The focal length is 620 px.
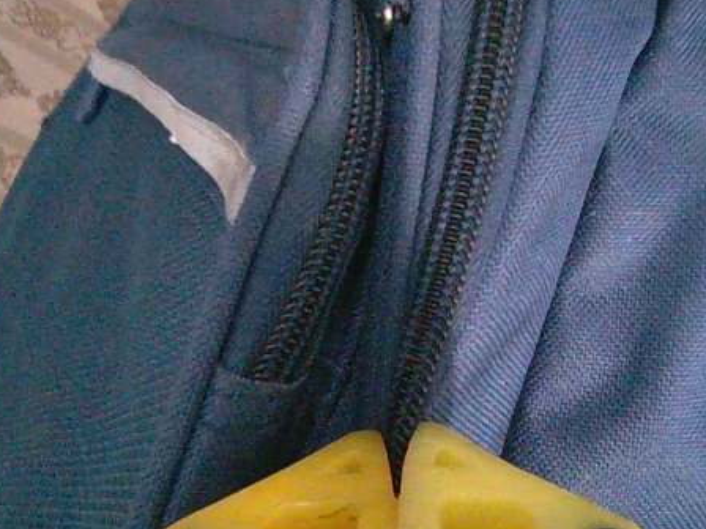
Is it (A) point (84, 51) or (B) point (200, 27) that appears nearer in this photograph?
(B) point (200, 27)

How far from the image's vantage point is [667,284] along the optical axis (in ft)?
0.37

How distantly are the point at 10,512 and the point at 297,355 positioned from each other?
105mm

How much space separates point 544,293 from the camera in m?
0.10

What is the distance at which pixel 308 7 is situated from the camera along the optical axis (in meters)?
0.09

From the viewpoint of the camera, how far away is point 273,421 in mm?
96

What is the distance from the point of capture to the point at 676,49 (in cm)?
11.2

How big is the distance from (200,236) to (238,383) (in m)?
0.03

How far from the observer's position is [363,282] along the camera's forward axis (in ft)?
0.33

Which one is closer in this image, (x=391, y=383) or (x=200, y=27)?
(x=391, y=383)

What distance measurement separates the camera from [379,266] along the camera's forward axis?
9.6cm

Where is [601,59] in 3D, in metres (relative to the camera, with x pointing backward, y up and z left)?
(-0.104, 0.036, -0.044)

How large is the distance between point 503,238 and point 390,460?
1.52 inches

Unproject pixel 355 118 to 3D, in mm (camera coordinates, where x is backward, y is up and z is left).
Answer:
(-91, 22, 0)

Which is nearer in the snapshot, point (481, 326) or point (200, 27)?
point (481, 326)

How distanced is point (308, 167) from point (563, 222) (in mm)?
46

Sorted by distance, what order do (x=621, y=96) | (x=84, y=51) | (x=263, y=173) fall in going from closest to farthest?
1. (x=263, y=173)
2. (x=621, y=96)
3. (x=84, y=51)

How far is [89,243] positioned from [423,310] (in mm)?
106

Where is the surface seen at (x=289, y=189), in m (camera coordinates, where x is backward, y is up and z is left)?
(-0.091, 0.011, 0.009)

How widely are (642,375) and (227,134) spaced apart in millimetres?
84

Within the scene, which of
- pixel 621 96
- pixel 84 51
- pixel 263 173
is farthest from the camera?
pixel 84 51

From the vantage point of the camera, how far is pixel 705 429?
112 millimetres

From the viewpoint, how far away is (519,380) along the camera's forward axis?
10.4 centimetres
